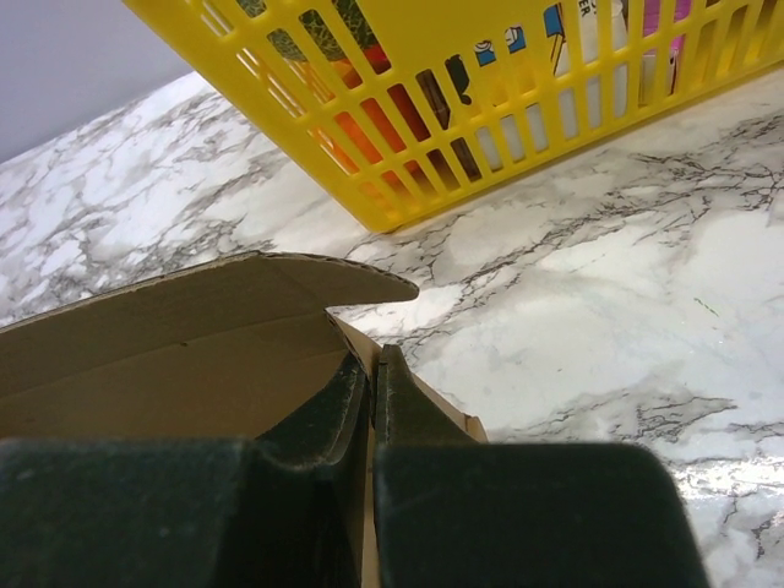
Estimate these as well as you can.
How far must I push the gripper forward so the fingertips line up with the yellow basket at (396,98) in mm? Number only.
=> 152
Work out how far the gripper fingertips are from the box at (211,349). Measure in mm. Number only.
=> 52
Work out how far left or right the yellow basket is from the claw. Measure in mm. Number only. Count right as positive.
=> 8
